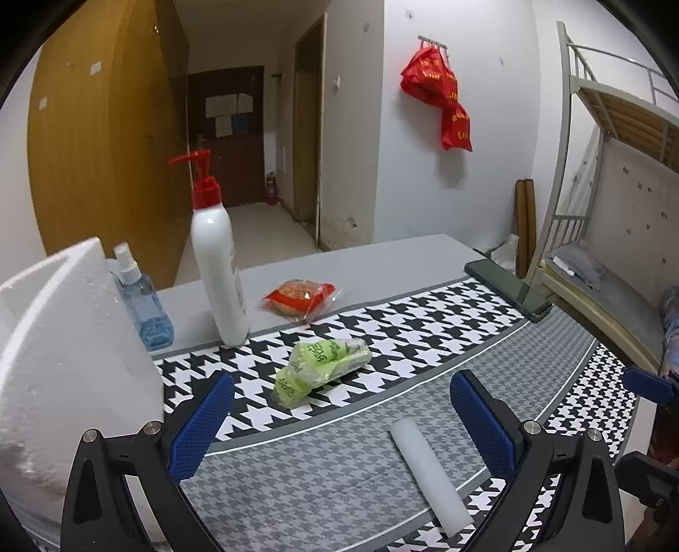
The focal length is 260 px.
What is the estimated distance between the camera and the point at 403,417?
20.7 cm

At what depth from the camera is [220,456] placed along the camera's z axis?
16.6 centimetres

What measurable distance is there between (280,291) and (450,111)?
1.392m

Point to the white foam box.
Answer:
(64,353)

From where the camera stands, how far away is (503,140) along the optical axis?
53.74 inches

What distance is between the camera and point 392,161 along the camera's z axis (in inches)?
46.77

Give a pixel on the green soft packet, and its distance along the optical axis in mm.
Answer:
[321, 372], 207 mm

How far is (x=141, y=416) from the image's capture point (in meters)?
0.143

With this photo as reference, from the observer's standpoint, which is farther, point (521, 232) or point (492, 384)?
point (521, 232)

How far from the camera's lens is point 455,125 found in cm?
108.8

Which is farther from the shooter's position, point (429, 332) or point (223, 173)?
point (223, 173)

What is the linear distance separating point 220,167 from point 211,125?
24.71 inches

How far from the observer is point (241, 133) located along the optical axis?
2.849 metres

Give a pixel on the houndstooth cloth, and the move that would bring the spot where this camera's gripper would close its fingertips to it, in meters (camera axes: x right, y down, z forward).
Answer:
(425, 336), offset (0.097, 0.013, 0.161)

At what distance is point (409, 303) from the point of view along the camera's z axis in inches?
13.55

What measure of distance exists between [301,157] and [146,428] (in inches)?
109.54

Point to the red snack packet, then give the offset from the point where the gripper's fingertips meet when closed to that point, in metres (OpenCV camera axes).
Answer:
(299, 297), offset (-0.050, -0.032, 0.179)

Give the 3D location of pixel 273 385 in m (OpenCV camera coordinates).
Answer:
(-0.064, 0.085, 0.232)

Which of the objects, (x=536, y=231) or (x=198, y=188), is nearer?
(x=198, y=188)

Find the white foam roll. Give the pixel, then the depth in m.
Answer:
[431,478], 0.150 m

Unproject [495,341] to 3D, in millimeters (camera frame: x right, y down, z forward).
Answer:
(192, 58, 281)

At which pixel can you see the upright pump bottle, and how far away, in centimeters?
(217,263), 21.4 centimeters

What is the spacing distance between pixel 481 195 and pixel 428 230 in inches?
21.36
